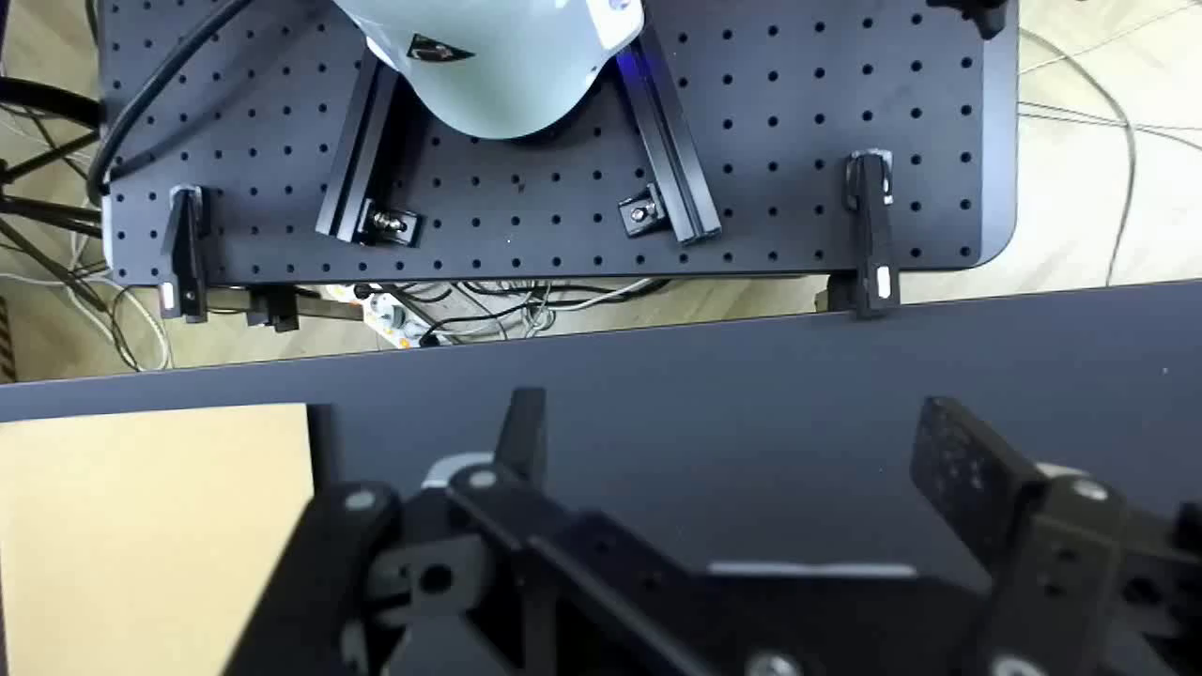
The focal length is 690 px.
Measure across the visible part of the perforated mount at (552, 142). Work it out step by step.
True size ~ 65.7 cm
Edge pixels: (127, 142), (1014, 142)
Apparent size = 1014 - 127 = 887 px
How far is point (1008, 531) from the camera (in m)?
0.123
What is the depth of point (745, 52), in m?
0.468
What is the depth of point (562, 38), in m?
0.401
